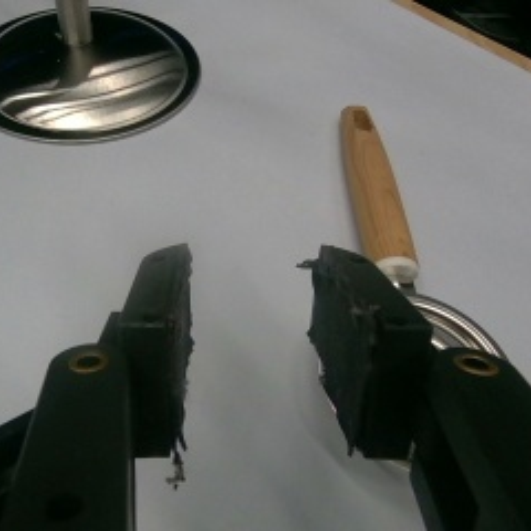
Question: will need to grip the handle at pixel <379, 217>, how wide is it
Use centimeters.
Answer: Around 2 cm

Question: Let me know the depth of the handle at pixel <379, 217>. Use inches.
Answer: Around 9 in

